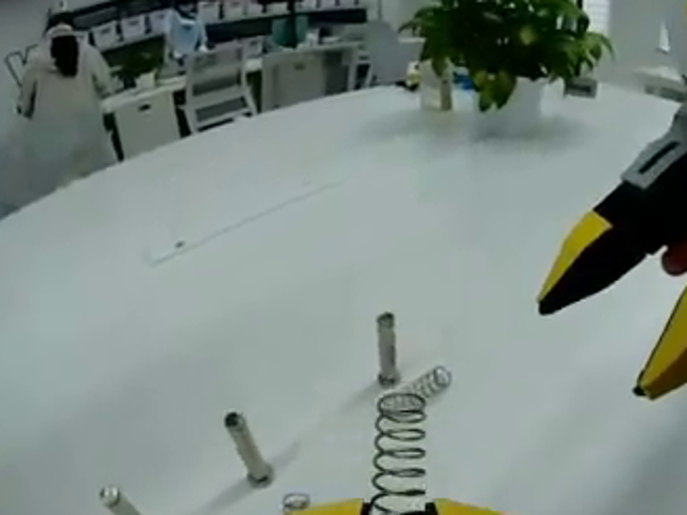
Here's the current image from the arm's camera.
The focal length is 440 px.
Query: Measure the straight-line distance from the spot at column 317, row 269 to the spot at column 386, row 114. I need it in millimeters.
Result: Looks like 711 mm.
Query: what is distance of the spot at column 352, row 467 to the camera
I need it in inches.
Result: The depth is 9.8 in.
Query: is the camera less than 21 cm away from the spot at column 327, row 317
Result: nope
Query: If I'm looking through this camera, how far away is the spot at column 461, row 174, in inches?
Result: Its depth is about 25.6 in.
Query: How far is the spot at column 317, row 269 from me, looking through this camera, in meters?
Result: Roughly 0.453 m from the viewpoint.
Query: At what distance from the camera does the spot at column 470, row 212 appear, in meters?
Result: Maybe 0.531 m.
